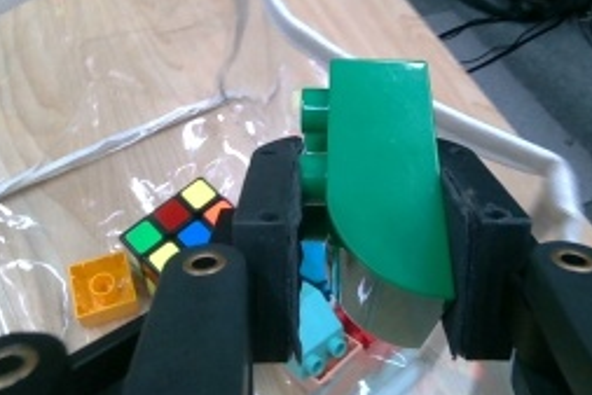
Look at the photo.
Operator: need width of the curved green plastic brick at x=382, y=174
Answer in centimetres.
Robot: Roughly 1.9 centimetres.
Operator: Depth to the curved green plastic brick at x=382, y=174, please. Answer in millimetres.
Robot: Roughly 83 millimetres.
